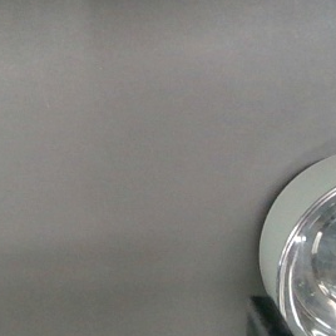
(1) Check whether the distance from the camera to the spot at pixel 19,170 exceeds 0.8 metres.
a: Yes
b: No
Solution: b
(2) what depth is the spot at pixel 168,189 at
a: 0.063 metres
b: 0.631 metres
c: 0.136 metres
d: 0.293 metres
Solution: b
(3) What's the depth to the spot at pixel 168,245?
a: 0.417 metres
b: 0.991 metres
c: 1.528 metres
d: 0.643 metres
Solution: d
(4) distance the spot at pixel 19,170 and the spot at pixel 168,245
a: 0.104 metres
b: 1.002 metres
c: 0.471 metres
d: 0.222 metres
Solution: d
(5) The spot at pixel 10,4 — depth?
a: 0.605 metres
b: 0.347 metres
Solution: a
